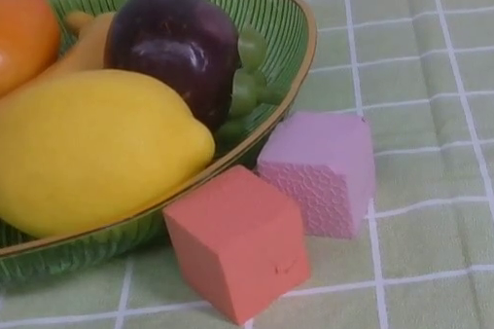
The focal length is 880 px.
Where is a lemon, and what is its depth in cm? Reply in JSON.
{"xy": [96, 142], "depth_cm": 30.2}
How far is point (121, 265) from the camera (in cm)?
34.6
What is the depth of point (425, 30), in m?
0.45
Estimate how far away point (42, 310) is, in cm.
33.2
